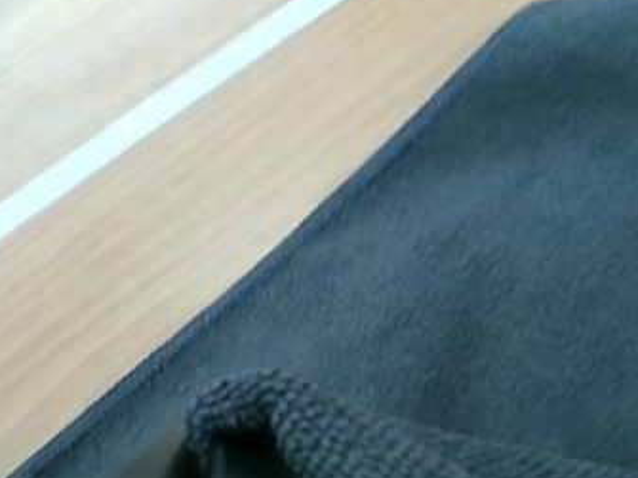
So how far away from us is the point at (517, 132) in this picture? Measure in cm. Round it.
approximately 23 centimeters

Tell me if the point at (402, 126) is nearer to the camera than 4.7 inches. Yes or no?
no

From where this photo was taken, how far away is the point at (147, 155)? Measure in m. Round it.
approximately 0.25 meters

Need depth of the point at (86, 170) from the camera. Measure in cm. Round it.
approximately 25 centimeters

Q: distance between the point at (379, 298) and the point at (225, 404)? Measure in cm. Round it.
approximately 11 centimeters

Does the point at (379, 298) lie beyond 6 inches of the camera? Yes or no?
yes

